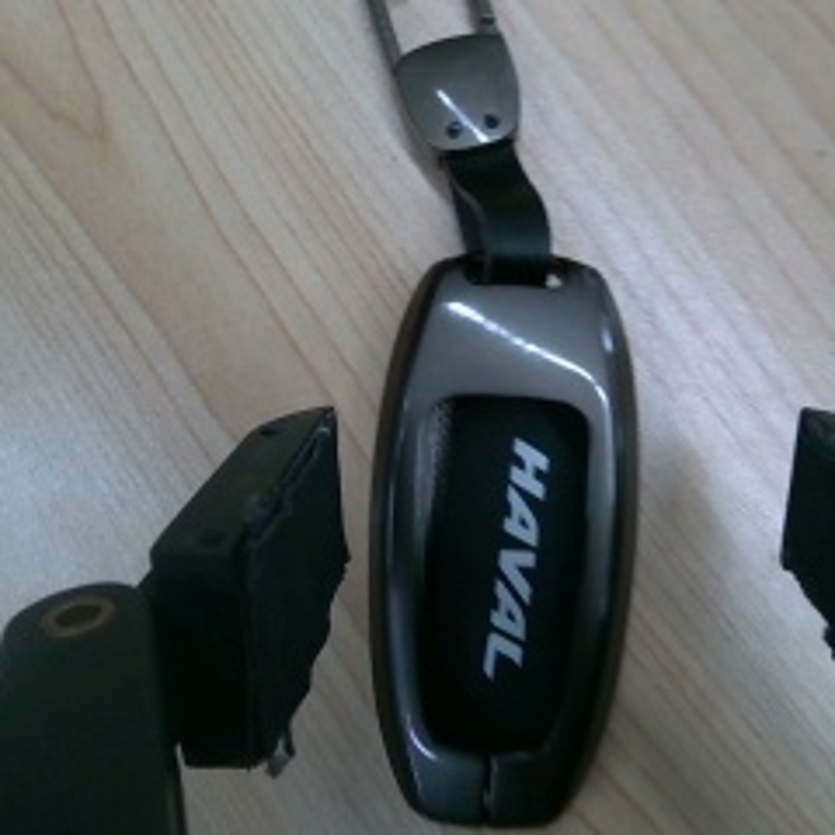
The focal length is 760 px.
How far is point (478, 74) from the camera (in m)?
0.130
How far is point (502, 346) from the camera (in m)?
0.115
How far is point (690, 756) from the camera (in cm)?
12.7
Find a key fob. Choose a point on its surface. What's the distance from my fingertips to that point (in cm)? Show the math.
Where the fingertips would meet: pixel (559, 461), depth: about 11.2 cm
Key fob: pixel (502, 460), depth: about 11.8 cm
Forward = object depth - fingertip depth = 11.8 - 11.2 = 0.6 cm
Right of the fingertips: about -0.8 cm
Down from the fingertips: about 0.0 cm
Distance = sqrt(forward^2 + right^2 + down^2) = sqrt(0.6^2 + (-0.8)^2 + 0.0^2) = 1.0 cm
